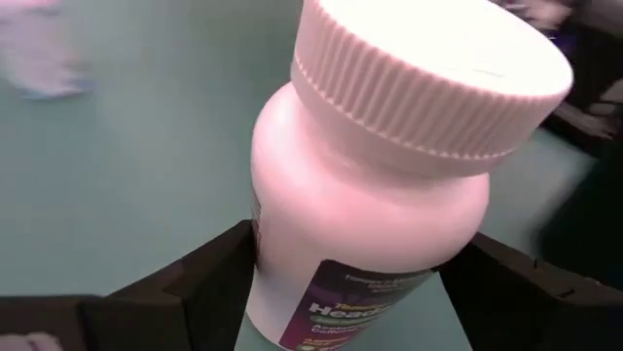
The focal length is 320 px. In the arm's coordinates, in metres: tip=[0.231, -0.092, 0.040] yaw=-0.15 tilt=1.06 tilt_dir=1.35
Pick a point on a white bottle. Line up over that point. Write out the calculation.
White bottle: pixel (431, 81)
Where the gripper would land: (343, 230)
Offset right in the picture ≈ -0.002 m
Offset up in the picture ≈ -0.018 m (measured in the arm's xy plane; from this camera angle, the point appears above the landing spot)
Picture right, in the arm's axes = (cos(yaw), sin(yaw)) = (cos(-0.15), sin(-0.15)) = (0.989, -0.149)
Picture up, in the arm's axes = (-sin(yaw), cos(yaw)) = (0.149, 0.989)
Move = offset right · picture right + offset up · picture up = -0.002 · (0.989, -0.149) + (-0.018) · (0.149, 0.989) = (-0.005, -0.018) m
Target = tip + move = (0.231, -0.092) + (-0.005, -0.018) = (0.226, -0.110) m
Length of the move = √((-0.005)² + (-0.018)²) = 0.019 m
Lined up before moving (within 0.02 m)? 0.019 < 0.02, so yes
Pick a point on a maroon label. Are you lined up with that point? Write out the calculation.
Maroon label: pixel (351, 293)
Where the gripper would land: (343, 230)
Offset right in the picture ≈ -0.004 m
Offset up in the picture ≈ -0.029 m
Picture right, in the arm's axes = (cos(yaw), sin(yaw)) = (cos(-0.15), sin(-0.15)) = (0.989, -0.149)
Picture up, in the arm's axes = (-sin(yaw), cos(yaw)) = (0.149, 0.989)
Move = offset right · picture right + offset up · picture up = -0.004 · (0.989, -0.149) + (-0.029) · (0.149, 0.989) = (-0.008, -0.028) m
Target = tip + move = (0.231, -0.092) + (-0.008, -0.028) = (0.223, -0.120) m
Length of the move = √((-0.008)² + (-0.028)²) = 0.029 m
Lined up (within 0.02 m)? 0.029 ≥ 0.02, so no
